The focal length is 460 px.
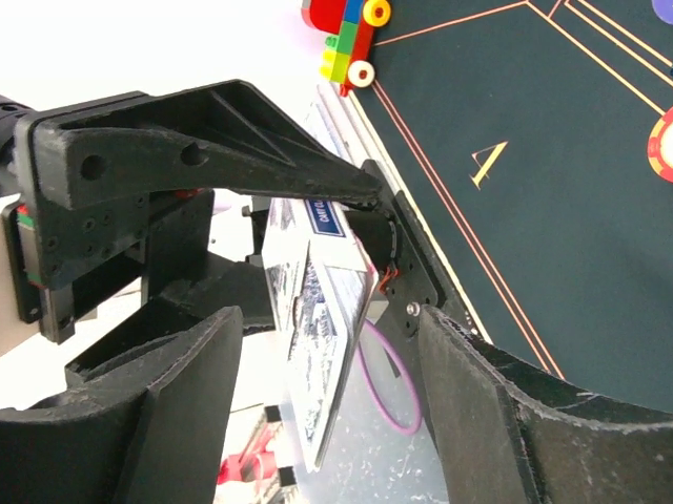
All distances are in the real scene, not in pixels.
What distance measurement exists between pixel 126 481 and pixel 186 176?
0.109m

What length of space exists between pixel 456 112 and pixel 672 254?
0.211m

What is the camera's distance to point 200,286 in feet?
0.728

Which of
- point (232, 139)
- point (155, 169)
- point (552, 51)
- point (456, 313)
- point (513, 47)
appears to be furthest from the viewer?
point (456, 313)

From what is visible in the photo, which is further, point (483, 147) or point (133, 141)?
point (483, 147)

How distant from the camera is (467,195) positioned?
1.264 feet

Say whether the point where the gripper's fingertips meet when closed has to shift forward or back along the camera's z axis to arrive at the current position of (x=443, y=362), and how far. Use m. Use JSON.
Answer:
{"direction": "back", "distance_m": 0.036}

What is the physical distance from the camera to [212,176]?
159mm

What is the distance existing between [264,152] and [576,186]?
214 mm

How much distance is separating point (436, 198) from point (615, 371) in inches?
8.16

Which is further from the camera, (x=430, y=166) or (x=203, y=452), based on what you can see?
(x=430, y=166)

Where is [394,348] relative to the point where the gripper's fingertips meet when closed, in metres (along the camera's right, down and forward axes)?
(0.064, 0.072, 0.327)

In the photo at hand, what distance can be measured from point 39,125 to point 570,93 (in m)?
0.299

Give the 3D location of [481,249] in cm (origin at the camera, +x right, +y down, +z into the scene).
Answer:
(11.7, -0.2, 37.1)

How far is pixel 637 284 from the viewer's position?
25.9 centimetres

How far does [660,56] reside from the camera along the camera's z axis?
0.248 metres

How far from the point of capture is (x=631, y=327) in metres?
0.263

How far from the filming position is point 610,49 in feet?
0.897

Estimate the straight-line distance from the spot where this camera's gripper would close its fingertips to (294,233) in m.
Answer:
0.051

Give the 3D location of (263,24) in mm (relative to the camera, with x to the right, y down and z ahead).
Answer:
(-91, -283, 568)

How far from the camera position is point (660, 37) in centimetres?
24.8

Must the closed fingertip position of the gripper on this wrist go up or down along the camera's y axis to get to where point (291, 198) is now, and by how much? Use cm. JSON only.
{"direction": "up", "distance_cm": 4.9}

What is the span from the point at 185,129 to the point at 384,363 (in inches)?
14.76

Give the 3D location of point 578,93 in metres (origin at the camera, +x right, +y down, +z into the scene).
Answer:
(0.155, -0.101, 0.292)

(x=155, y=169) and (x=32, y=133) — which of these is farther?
(x=155, y=169)

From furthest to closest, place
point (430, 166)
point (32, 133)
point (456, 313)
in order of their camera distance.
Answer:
point (430, 166), point (456, 313), point (32, 133)

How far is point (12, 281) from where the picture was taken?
15.4 cm
